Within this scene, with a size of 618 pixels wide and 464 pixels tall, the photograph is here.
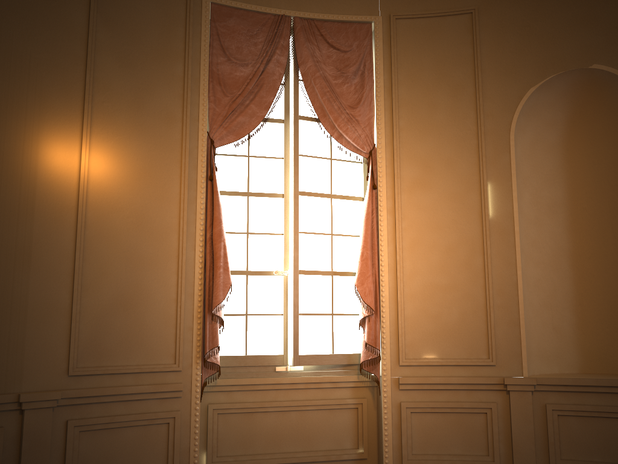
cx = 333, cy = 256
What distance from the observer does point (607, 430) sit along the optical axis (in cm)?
361

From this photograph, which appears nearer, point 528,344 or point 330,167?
point 528,344

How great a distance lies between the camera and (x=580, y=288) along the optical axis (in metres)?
4.19

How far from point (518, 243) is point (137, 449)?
2.99 metres

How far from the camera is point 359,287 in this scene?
3975 millimetres

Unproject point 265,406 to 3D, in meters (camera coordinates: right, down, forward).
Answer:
(-0.51, 1.12, 3.98)

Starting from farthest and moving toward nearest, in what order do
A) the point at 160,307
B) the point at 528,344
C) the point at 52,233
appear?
the point at 528,344 > the point at 160,307 > the point at 52,233

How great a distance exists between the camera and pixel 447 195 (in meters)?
4.13

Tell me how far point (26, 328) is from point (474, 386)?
117 inches

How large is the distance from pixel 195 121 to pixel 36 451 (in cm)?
237

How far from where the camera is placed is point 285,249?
4194mm

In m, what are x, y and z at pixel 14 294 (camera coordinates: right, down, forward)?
(-1.87, 0.22, 3.14)

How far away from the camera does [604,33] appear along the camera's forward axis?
3.93 m

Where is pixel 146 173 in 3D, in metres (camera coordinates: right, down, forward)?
(-1.29, -0.57, 3.70)

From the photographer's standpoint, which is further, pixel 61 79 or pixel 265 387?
pixel 265 387

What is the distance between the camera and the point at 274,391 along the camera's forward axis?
4.04 meters

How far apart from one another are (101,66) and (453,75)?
260cm

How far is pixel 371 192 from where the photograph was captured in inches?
162

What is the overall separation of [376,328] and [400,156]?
4.45ft

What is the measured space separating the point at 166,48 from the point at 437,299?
107 inches

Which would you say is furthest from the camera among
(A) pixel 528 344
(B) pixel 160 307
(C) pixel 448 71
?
(C) pixel 448 71

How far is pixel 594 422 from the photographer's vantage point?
3650mm

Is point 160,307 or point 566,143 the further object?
point 566,143
